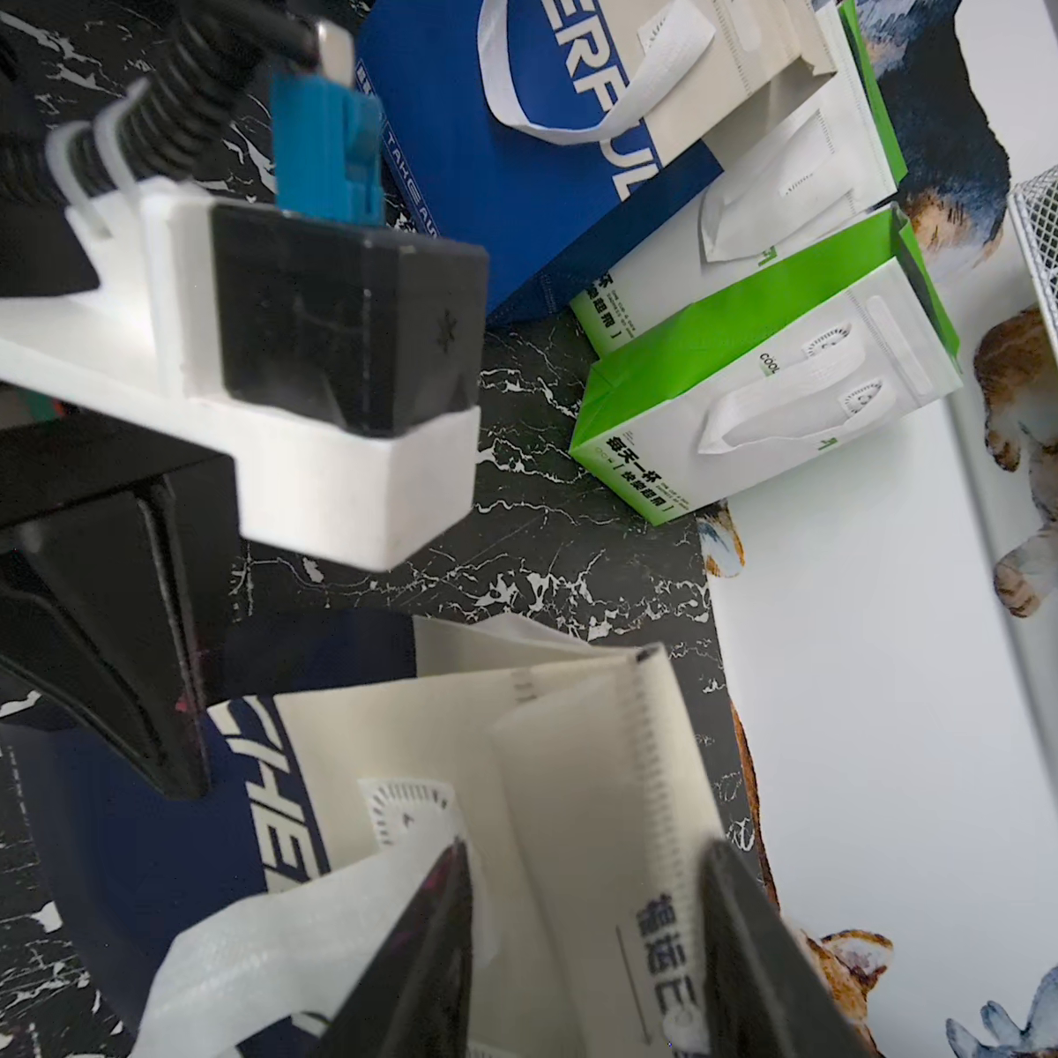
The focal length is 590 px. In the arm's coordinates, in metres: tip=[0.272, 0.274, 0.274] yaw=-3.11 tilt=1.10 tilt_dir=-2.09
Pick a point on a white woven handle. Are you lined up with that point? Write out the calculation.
White woven handle: at (682, 34)
Where the gripper would land if lowered vertically: (594, 874)
Error right in the image ~ 0.083 m
Error up in the image ~ 0.344 m
Image right, in the arm's axes = (cos(yaw), sin(yaw)) = (cos(-3.11), sin(-3.11)) = (-1.000, -0.032)
Image up, in the arm's axes = (-sin(yaw), cos(yaw)) = (0.032, -1.000)
Move = error right * image right + error up * image up = 0.083 * (-1.000, -0.032) + 0.344 * (0.032, -1.000) = (-0.072, -0.347) m
Target = tip + move = (0.272, 0.274) + (-0.072, -0.347) = (0.200, -0.073) m
Distance to move = sqrt((-0.072)**2 + (-0.347)**2) = 0.354 m
Lined up (within 0.02 m)? 0.354 >= 0.02, so no
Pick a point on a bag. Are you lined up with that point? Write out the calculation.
Bag: at (806, 354)
Where the gripper would land if lowered vertically: (594, 874)
Error right in the image ~ 0.236 m
Error up in the image ~ 0.259 m
Image right, in the arm's axes = (cos(yaw), sin(yaw)) = (cos(-3.11), sin(-3.11)) = (-1.000, -0.032)
Image up, in the arm's axes = (-sin(yaw), cos(yaw)) = (0.032, -1.000)
Move = error right * image right + error up * image up = 0.236 * (-1.000, -0.032) + 0.259 * (0.032, -1.000) = (-0.228, -0.267) m
Target = tip + move = (0.272, 0.274) + (-0.228, -0.267) = (0.044, 0.007) m
Distance to move = sqrt((-0.228)**2 + (-0.267)**2) = 0.351 m
Lined up (within 0.02 m)? 0.351 >= 0.02, so no
